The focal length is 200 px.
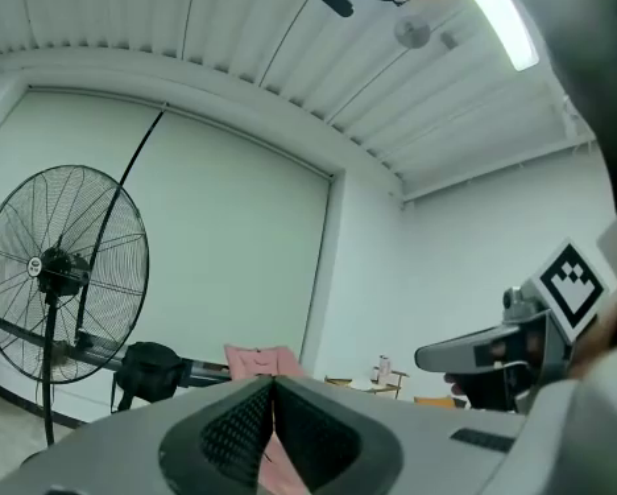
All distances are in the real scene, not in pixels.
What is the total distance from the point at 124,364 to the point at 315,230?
1937 millimetres

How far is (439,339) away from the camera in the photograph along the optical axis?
1.758m

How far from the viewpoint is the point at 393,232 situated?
239.5 centimetres

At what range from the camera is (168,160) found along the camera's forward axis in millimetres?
1358

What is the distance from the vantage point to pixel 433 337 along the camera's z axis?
1.822m

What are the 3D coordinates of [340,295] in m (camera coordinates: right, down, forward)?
(0.294, 0.418, 1.750)

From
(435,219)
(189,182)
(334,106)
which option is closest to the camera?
(189,182)

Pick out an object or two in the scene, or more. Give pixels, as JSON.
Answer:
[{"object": "fan", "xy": [61, 272]}]

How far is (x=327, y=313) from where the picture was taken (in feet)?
5.355

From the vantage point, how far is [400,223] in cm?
252.6

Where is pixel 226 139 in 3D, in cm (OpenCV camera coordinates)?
(-73.4, -104.3, 168.5)

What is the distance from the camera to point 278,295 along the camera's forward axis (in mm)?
1652

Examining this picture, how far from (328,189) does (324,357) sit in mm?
1711

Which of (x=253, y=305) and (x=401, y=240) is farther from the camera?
(x=401, y=240)

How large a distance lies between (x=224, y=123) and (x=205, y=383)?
2.362 metres

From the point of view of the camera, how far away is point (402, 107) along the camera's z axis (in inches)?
65.65

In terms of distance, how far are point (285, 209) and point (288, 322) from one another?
104.1 centimetres

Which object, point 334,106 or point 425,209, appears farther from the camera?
point 425,209
